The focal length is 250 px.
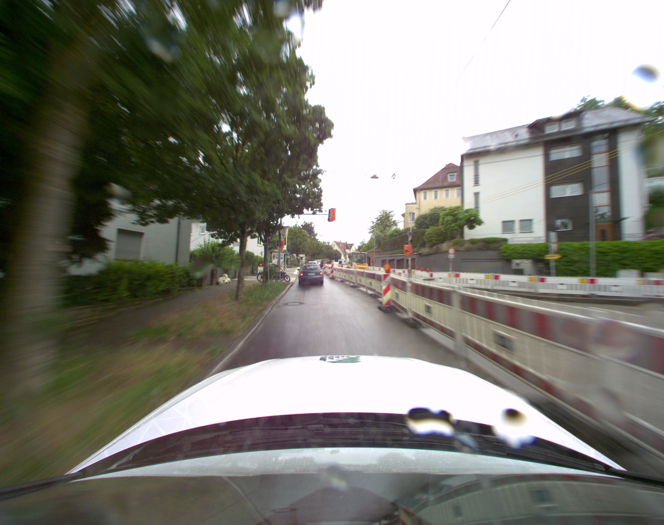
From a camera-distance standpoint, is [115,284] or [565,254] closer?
[115,284]

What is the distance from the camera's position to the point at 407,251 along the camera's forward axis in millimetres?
21596

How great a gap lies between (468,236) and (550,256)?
6.42m

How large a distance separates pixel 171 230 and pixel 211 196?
7602 millimetres

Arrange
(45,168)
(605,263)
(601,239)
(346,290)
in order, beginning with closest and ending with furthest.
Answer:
(45,168)
(346,290)
(605,263)
(601,239)

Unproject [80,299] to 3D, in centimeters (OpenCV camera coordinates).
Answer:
(-661, 99, 642)

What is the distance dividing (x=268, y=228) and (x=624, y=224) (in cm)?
2325

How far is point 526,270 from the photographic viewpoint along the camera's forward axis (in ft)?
58.4

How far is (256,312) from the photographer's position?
7.05 m

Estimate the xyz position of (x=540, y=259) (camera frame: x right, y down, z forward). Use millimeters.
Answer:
(13036, -114, 15852)

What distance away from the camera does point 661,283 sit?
11911mm

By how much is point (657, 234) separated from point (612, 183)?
169 inches

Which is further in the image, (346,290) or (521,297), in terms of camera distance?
(346,290)

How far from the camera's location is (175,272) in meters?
10.9

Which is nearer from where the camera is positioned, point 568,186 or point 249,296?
point 249,296

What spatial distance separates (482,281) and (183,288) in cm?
1687

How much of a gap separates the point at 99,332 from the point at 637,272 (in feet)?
77.9

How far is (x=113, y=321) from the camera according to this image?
6.48 m

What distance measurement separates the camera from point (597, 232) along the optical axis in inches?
672

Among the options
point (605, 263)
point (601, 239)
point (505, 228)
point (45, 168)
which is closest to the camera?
point (45, 168)

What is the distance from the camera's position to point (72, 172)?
8.24 feet

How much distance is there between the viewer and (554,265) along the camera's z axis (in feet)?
50.7

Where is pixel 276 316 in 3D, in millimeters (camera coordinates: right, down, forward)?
(-1720, 1557, 7125)
